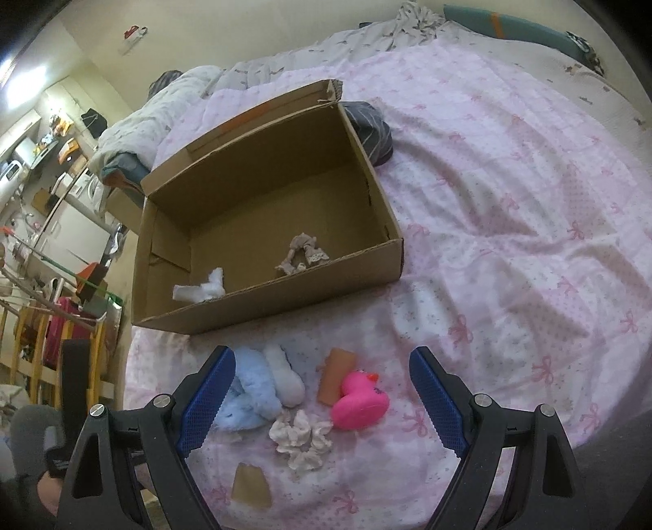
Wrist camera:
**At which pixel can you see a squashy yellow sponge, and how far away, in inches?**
Not visible.

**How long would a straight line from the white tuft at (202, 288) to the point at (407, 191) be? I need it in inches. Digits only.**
11.3

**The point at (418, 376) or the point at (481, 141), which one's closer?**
point at (418, 376)

